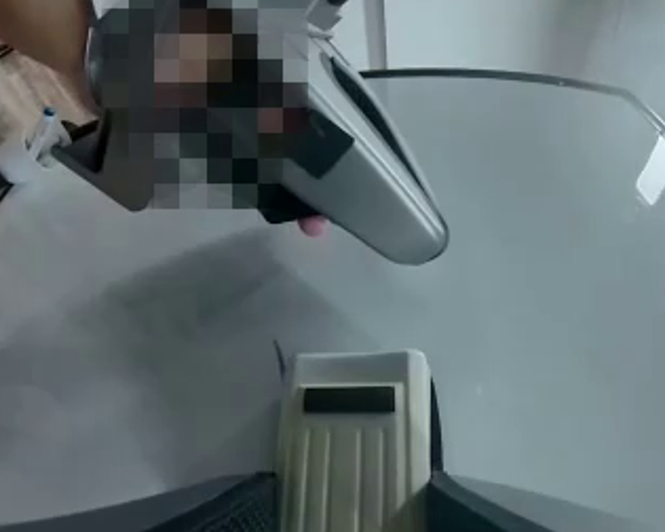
point (549, 264) distance from lens (cm): 15.2
measured depth of point (328, 421) (cm): 9.4
point (296, 157) depth value (cm): 9.6
point (552, 302) distance from lens (cm): 13.8
point (345, 340) z distance from camera (cm): 14.3
farther from viewpoint point (359, 490) vs point (566, 136): point (566, 136)
distance point (345, 340) to point (566, 136) (cm): 25.6
